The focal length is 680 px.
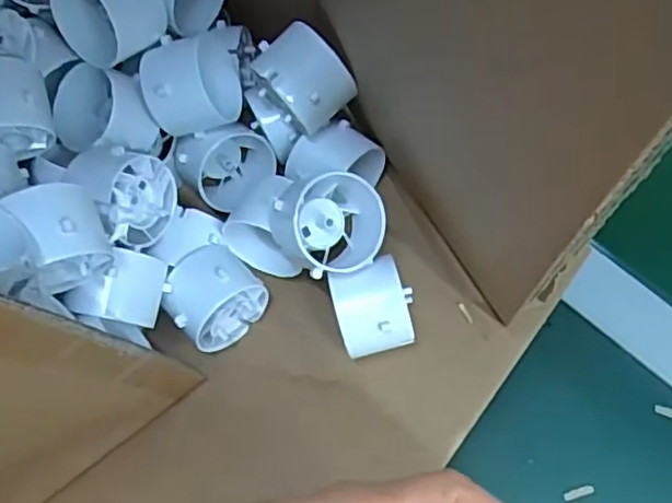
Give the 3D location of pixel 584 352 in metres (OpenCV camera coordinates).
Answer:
(0.150, 0.061, 0.409)

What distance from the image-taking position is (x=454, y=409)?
1.192 feet

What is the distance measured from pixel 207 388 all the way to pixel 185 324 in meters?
0.05

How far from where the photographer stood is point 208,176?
41.3cm

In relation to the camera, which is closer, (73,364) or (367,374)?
(73,364)

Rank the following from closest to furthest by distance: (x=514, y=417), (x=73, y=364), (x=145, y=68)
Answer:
(x=73, y=364) < (x=145, y=68) < (x=514, y=417)

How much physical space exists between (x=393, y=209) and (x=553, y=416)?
0.15 m

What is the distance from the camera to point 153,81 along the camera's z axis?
14.01 inches

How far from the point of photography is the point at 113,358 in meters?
0.28

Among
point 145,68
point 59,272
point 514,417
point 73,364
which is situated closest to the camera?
point 73,364

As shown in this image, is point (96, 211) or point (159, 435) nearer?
point (96, 211)

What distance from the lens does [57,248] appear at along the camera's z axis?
287mm

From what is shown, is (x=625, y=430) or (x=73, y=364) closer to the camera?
(x=73, y=364)

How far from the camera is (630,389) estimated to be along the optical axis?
0.41 metres

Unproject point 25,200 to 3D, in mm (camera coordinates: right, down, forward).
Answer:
(-134, -22, 292)

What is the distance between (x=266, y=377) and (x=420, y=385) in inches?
3.52

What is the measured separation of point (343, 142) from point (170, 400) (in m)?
0.17

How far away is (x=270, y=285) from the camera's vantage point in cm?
39.1

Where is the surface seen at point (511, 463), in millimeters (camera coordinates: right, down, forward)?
(103, 124, 397)

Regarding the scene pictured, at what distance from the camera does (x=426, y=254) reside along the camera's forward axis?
1.279 ft

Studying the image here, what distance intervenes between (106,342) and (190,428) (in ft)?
0.47

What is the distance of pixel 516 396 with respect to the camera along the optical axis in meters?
0.40

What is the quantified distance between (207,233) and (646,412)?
0.28 meters
